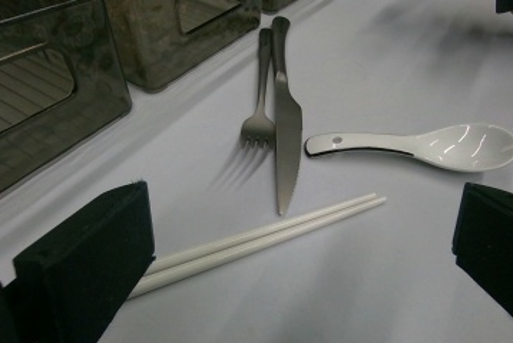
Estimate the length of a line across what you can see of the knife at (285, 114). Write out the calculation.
True size ~ 1.9 cm
Edge pixels: (276, 115), (301, 114)
Size in the image = sqrt((301 - 276)**2 + (115 - 114)**2) = 25 px
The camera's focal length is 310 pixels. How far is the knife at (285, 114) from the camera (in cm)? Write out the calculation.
Depth = focal length * true size / size in the image = 310 * 1.9 / 25 = 23.6 cm
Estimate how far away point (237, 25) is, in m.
0.278
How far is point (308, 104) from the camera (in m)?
0.238
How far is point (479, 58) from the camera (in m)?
0.312
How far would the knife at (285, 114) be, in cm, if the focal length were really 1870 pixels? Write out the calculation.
Depth = focal length * true size / size in the image = 1870 * 1.9 / 25 = 142.1 cm
